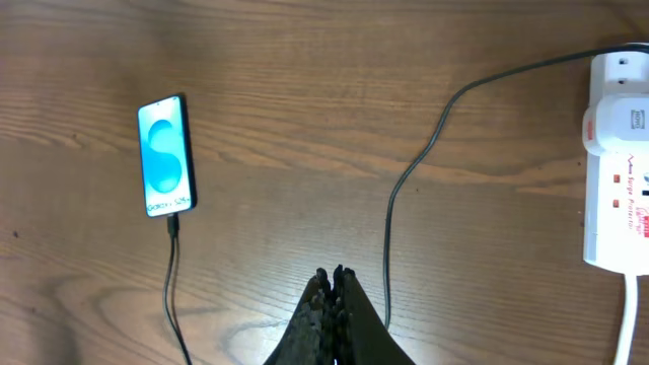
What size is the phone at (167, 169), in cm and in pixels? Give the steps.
Physical span ≈ 15.7 cm
Opposite edges: (160, 100), (172, 213)
Span in the image = √((172 - 160)² + (213 - 100)²) = 114 px
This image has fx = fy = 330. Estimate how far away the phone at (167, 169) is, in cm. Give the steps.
Depth = focal length · physical span / span in the image = 330 · 15.7 / 114 = 45.4 cm
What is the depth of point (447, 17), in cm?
36.9
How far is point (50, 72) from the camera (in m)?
0.527
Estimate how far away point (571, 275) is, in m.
0.315
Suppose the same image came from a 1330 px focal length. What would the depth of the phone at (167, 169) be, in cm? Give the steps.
Depth = focal length · physical span / span in the image = 1330 · 15.7 / 114 = 183.2 cm
